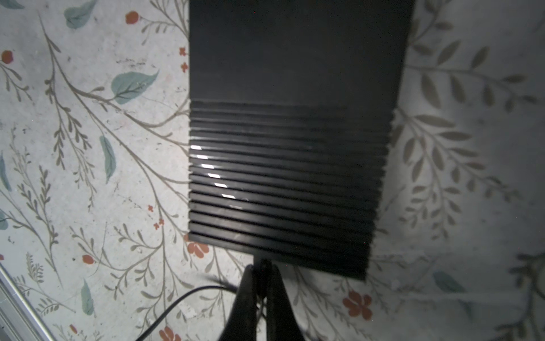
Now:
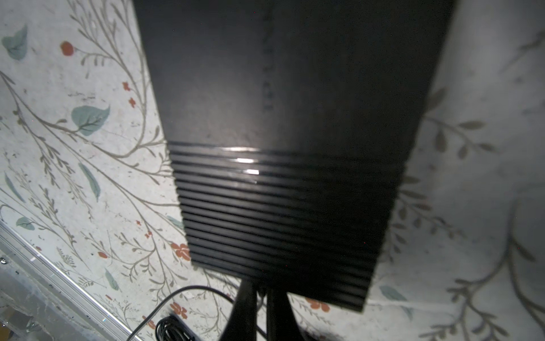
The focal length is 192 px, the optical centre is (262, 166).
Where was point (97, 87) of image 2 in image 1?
[151, 53]
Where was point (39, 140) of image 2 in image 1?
[63, 112]
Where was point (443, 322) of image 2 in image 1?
[509, 319]
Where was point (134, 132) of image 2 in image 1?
[177, 98]
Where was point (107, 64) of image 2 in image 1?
[169, 31]
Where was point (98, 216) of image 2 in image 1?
[101, 203]
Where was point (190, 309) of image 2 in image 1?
[186, 336]
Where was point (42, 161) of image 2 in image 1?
[56, 136]
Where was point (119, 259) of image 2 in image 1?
[109, 264]
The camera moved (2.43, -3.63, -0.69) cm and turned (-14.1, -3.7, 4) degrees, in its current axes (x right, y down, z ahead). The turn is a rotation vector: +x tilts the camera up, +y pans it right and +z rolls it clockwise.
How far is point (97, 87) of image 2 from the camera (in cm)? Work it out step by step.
Same point in image 1: (151, 53)
Lens distortion: small, but non-square pixels can throw off triangulation
Depth by eye: about 9.1 cm
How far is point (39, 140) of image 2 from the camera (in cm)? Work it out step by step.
Same point in image 1: (63, 112)
Lens distortion: small
Without the rotation = (63, 112) rotated by (14.1, 3.7, -4) degrees = (65, 77)
Shift in y = 77 - 140 = -63 px
Pixels from centre = 77 - 166 = -89 px
Depth = (focal length * move down - pixels from centre * move ahead) / shift = (192 * (-3.63) - (-89) * (-0.69)) / (-63) = (-696.96 - 61.41) / (-63) = -758.37 / (-63) = 12.0 cm
